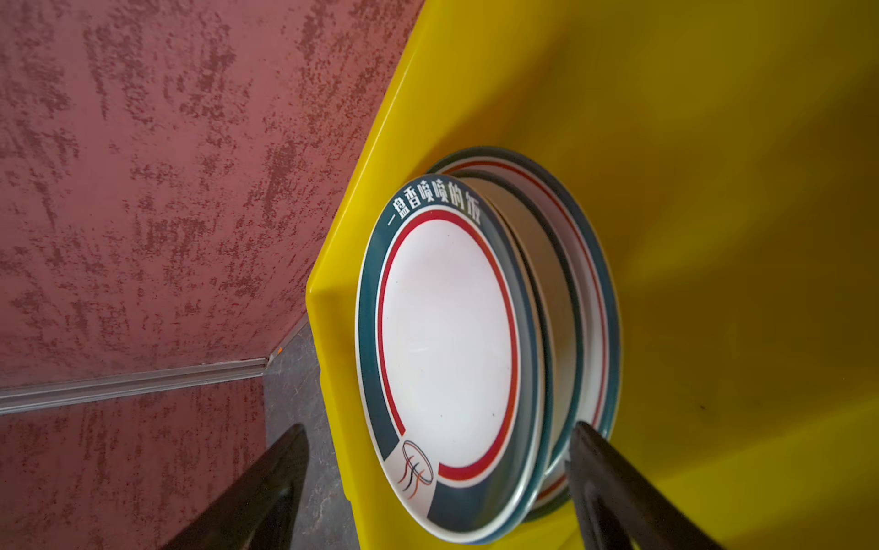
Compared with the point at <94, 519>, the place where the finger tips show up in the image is higher.
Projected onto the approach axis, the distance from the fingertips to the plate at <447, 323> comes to 3.2 inches.
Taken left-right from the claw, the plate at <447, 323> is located 0.4 inches right.
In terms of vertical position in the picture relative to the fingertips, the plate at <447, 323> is further up.
